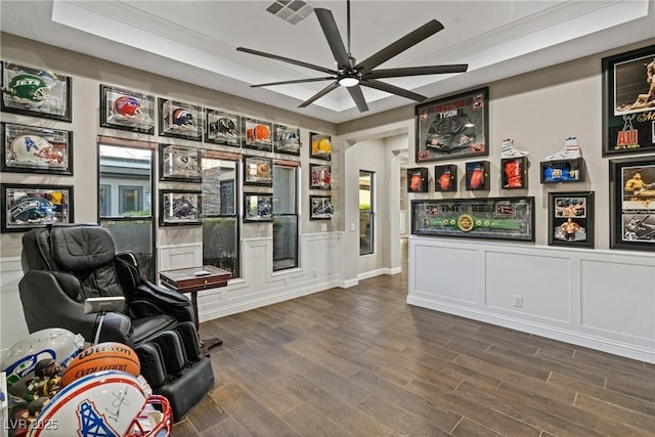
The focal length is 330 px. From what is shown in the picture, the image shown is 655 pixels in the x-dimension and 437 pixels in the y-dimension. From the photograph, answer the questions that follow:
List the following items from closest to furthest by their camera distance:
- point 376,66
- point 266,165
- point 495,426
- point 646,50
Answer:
point 495,426
point 376,66
point 646,50
point 266,165

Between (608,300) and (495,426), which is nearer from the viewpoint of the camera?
(495,426)

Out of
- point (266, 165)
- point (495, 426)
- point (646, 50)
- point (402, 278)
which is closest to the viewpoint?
point (495, 426)

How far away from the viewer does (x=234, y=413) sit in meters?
2.33

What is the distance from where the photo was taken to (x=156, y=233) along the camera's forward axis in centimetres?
384

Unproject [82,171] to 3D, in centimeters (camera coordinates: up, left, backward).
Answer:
(48, 251, -335)

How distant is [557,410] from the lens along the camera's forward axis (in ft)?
7.66

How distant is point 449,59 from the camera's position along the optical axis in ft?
13.1

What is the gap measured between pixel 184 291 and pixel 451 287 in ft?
11.1

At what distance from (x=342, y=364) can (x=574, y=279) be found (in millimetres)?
2641

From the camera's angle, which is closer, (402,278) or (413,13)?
(413,13)

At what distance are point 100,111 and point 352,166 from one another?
152 inches

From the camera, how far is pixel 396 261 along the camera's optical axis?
7320 mm

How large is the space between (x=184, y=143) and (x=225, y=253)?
5.06 ft

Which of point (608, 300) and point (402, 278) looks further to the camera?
point (402, 278)

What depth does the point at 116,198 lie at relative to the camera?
3598 mm

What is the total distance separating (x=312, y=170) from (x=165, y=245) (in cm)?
262

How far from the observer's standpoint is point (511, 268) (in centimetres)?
397

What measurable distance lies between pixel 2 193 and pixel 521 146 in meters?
5.34

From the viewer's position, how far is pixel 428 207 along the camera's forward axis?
188 inches

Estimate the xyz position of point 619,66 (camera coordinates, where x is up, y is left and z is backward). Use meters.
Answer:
(1.51, -2.90, -3.25)

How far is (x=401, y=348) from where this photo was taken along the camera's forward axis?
3387mm

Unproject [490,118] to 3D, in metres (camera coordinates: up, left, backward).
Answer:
(1.27, -2.07, -4.15)
